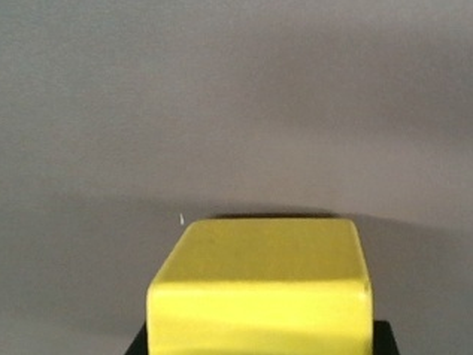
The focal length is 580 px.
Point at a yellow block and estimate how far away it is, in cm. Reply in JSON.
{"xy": [257, 303], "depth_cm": 12.6}
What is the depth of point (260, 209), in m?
0.18
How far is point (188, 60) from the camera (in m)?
0.17
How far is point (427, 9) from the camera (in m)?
0.16
